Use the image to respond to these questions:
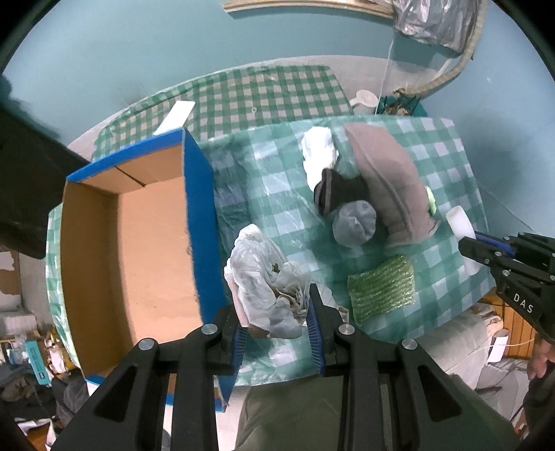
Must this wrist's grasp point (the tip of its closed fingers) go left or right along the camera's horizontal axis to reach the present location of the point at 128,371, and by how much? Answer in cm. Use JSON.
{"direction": "left", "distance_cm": 4.8}

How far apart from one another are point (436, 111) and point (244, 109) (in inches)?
44.88

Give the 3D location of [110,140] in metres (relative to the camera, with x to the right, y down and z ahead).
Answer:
(-0.762, -0.429, 0.684)

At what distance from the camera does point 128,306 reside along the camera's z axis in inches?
10.69

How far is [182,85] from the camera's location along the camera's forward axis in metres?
0.660

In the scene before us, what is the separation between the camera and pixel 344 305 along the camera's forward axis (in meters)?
0.271

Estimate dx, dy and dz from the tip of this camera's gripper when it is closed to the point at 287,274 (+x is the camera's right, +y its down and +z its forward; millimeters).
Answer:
(6, -14, -25)

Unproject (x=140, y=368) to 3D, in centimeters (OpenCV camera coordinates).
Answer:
(-4.4, 4.4, 4.8)

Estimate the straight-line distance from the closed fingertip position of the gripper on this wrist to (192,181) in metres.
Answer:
0.145

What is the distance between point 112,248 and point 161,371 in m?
0.332

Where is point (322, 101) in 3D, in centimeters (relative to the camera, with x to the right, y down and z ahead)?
(17.9, -50.7, 68.9)

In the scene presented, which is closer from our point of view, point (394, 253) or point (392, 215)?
point (392, 215)

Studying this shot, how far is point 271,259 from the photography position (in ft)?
0.354

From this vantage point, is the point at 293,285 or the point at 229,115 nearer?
the point at 293,285

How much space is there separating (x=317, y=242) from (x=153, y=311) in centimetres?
26.6

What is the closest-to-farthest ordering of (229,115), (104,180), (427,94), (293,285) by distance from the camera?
(293,285) → (104,180) → (229,115) → (427,94)

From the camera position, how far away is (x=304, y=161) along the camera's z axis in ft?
0.951

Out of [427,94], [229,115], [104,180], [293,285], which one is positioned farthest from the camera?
[427,94]

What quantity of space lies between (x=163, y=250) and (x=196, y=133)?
1.825 ft

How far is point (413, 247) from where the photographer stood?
0.920 feet

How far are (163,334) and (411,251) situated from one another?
0.403m

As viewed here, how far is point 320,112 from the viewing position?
68.6 centimetres

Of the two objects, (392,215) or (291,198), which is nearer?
(392,215)

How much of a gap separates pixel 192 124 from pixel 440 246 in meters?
0.830

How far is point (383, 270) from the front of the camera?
0.265 metres

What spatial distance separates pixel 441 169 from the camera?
0.983 ft

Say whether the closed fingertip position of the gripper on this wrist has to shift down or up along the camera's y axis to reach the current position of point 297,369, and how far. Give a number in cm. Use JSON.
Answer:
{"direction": "down", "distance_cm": 16.0}
